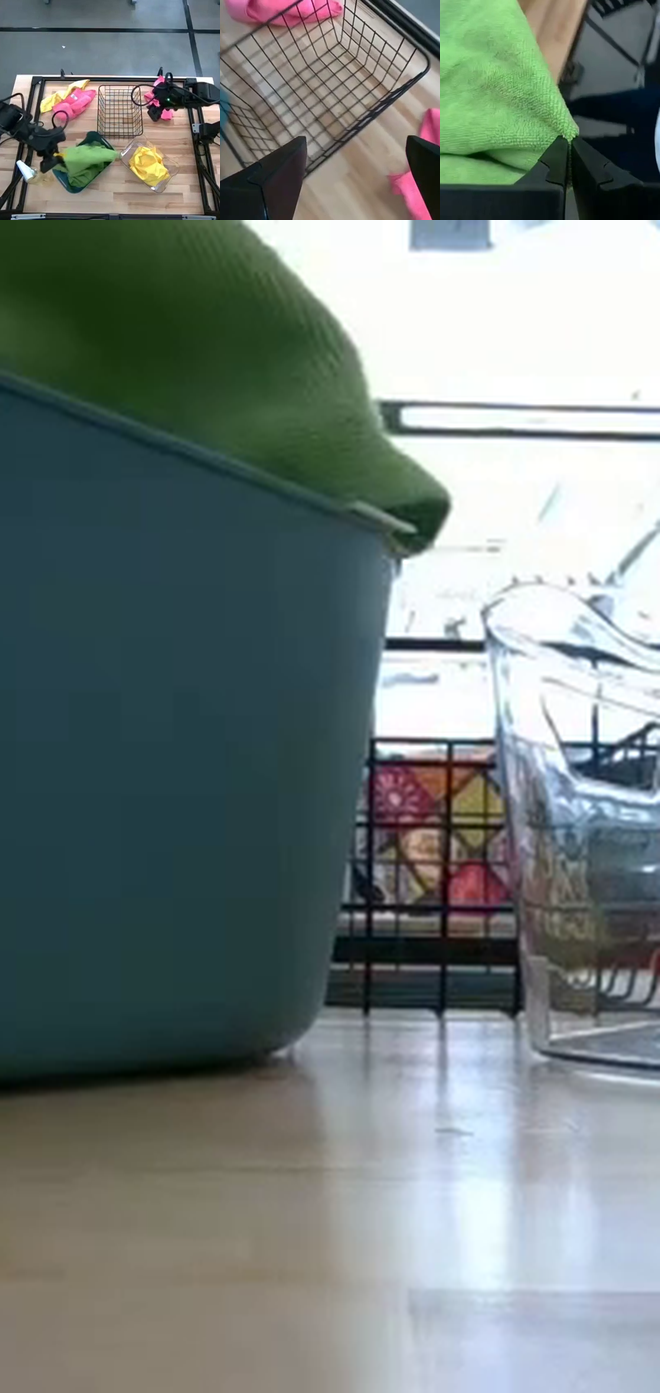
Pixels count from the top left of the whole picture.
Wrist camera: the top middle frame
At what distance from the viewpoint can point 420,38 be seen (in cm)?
40.8

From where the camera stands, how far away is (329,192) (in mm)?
345

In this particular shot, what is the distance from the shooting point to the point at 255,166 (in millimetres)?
72

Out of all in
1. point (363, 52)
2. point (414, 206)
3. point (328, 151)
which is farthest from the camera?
point (363, 52)

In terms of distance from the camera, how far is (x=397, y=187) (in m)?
0.318

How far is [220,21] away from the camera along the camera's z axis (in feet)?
1.588

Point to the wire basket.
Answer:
(325, 80)

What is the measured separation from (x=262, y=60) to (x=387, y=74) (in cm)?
26.7

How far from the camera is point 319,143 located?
0.372 metres

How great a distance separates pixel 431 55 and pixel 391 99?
0.742ft

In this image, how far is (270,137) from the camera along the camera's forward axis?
38.4cm

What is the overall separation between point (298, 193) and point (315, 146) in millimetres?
279

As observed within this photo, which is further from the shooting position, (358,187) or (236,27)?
(236,27)

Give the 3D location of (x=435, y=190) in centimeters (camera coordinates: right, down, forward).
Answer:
(4.3, 3.3, 7.7)

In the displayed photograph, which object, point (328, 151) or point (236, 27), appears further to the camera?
point (236, 27)

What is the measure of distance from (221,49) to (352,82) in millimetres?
305

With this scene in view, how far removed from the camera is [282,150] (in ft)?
0.285

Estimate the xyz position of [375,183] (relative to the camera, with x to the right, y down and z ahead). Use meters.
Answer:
(0.079, 0.128, 0.342)
